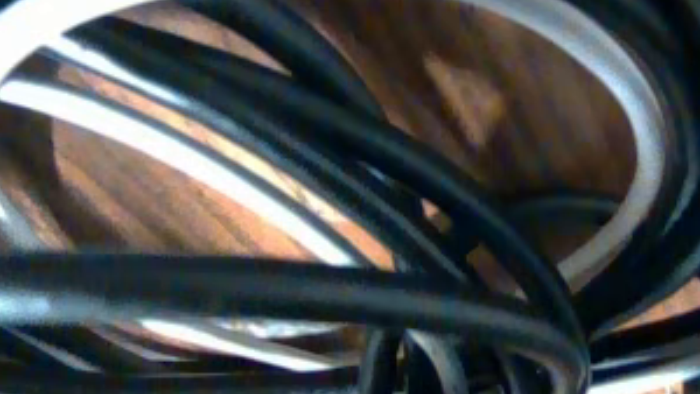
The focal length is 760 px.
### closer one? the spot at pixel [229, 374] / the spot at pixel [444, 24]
spot at pixel [444, 24]

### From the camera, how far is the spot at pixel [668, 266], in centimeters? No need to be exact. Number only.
8

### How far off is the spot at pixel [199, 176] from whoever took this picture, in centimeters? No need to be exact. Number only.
8

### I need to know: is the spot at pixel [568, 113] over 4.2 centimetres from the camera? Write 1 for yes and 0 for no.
1

